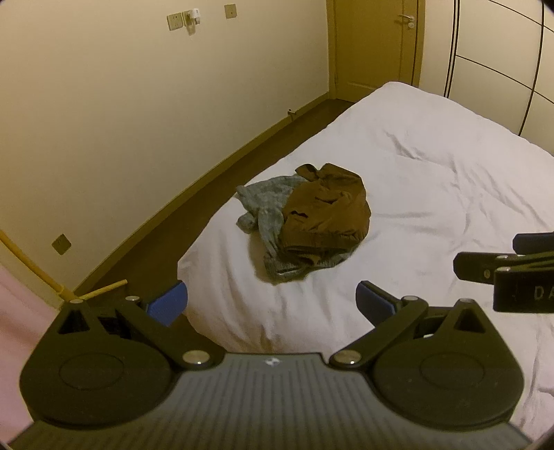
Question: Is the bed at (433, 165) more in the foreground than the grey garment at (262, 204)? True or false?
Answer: false

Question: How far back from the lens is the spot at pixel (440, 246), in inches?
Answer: 20.6 in

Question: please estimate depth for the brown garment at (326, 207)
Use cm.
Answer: 53.7 cm

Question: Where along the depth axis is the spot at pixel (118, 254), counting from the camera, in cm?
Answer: 126.7 cm

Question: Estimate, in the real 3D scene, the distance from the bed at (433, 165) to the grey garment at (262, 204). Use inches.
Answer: 22.5 in

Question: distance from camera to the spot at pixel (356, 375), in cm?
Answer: 5.2 cm

